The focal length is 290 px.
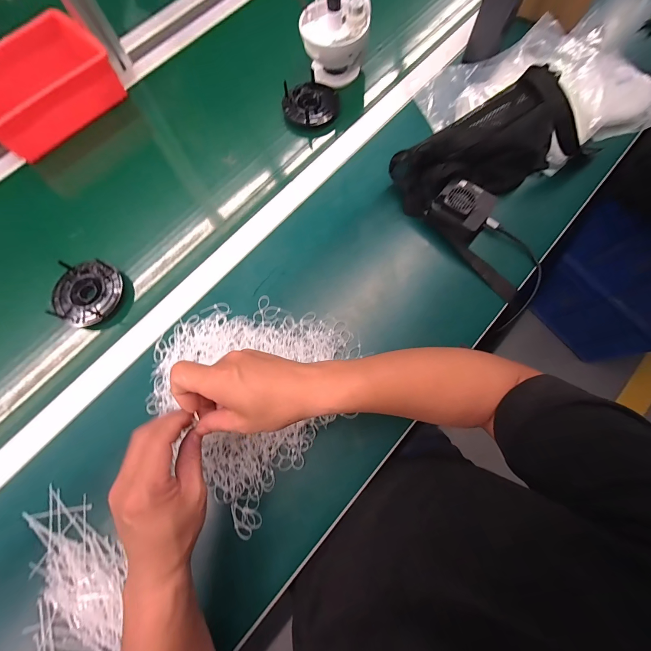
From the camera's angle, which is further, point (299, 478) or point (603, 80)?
point (603, 80)

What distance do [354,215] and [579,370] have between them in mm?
1211

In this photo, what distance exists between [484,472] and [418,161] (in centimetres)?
39.6

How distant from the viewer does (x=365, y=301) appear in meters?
0.436

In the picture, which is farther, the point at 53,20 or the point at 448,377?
the point at 53,20

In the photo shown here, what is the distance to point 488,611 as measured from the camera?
0.181m

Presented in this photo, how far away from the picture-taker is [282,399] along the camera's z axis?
253 mm

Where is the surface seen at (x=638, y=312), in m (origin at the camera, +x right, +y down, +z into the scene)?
(0.920, -0.039, 0.858)

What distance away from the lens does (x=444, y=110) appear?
526 millimetres

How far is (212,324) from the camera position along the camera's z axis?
42.3cm

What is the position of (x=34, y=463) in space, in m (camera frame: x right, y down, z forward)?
(-0.387, 0.183, 0.387)

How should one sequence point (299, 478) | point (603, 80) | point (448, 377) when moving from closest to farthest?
1. point (448, 377)
2. point (299, 478)
3. point (603, 80)

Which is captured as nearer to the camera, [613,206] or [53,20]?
[53,20]

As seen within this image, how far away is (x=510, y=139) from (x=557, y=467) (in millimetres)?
453

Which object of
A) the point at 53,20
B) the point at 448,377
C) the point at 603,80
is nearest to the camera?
the point at 448,377

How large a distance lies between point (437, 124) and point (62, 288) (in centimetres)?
66.3

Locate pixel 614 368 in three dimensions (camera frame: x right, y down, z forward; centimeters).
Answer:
(102.0, 15.0, 102.8)

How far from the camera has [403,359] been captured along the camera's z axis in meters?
0.290

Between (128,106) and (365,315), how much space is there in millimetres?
684

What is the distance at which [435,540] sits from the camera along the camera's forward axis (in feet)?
0.832

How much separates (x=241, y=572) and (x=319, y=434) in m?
0.177

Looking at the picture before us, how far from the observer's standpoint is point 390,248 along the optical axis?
45.2cm

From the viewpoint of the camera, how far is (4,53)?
20.33 inches
